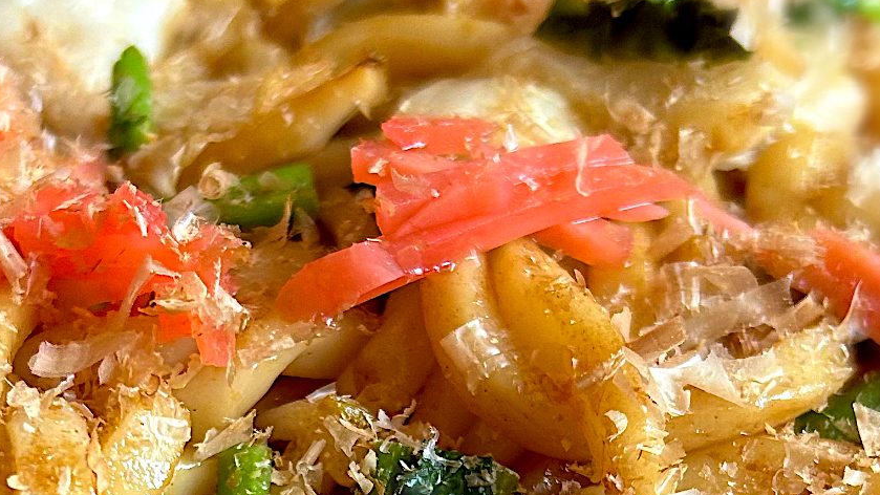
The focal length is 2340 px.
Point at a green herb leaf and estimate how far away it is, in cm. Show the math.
Location: (644, 23)
Edge pixels: (536, 28), (732, 23)
Size in pixels = √((732 - 536)² + (28 - 23)²) = 196 px
Real size ≈ 2.5 cm
Depth = focal length × real size / size in pixels = 2340 × 2.5 / 196 = 29.8 cm
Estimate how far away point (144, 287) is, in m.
0.279
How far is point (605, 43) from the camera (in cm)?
30.1
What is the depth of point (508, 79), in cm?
30.2
